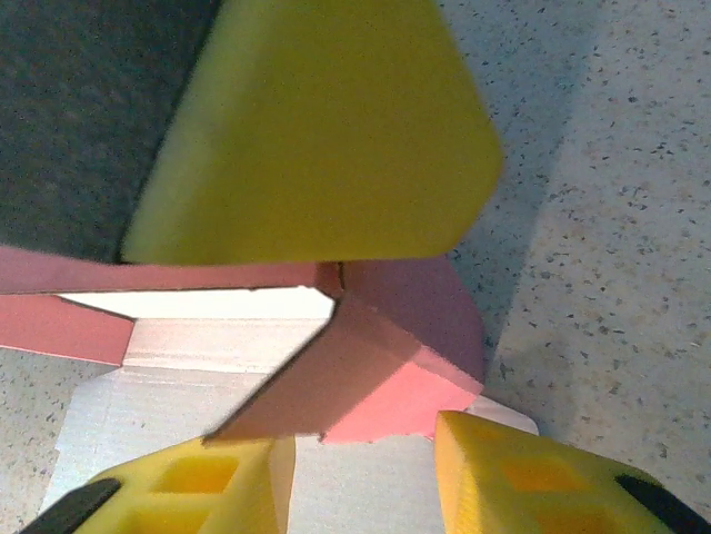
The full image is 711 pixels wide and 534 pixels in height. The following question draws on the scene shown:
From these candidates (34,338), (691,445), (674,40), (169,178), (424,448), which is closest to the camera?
(169,178)

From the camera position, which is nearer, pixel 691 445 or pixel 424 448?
pixel 691 445

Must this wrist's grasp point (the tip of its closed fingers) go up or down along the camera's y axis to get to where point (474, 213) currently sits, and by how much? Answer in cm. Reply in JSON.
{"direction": "up", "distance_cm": 4.2}

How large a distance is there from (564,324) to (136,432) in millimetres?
209

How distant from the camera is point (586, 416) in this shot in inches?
5.87

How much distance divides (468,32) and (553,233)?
13.4 centimetres

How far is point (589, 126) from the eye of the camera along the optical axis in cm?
19.1

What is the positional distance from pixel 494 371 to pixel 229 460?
0.398 feet

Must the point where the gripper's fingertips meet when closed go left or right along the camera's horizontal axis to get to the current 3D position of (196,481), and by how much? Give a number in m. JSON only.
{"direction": "left", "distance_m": 0.028}

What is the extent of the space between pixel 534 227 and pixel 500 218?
0.049 ft

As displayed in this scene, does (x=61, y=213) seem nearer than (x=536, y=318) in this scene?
Yes

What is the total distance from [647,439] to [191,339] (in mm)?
204

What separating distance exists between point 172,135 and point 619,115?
20.9 centimetres

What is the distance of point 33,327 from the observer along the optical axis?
0.693ft

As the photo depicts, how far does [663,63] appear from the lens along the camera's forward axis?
18.9 centimetres

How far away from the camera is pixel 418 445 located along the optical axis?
0.546 ft

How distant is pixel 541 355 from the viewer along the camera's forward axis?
16.2 cm

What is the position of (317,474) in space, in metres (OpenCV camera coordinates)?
(-0.016, 0.083, 0.177)

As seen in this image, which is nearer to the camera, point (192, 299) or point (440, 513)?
point (440, 513)

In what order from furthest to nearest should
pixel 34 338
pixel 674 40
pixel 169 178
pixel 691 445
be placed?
pixel 34 338 → pixel 674 40 → pixel 691 445 → pixel 169 178

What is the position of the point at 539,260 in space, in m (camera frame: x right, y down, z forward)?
(0.074, -0.004, 0.177)

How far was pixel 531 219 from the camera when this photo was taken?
0.606 feet

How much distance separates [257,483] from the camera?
0.065 meters

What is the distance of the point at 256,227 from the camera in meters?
0.038

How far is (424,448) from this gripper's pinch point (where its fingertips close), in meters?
0.083

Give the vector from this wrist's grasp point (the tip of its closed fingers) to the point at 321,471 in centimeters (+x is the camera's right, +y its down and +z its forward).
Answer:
(-1.6, 4.7, 8.4)

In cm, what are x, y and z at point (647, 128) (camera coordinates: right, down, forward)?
(12.2, -6.0, 18.1)
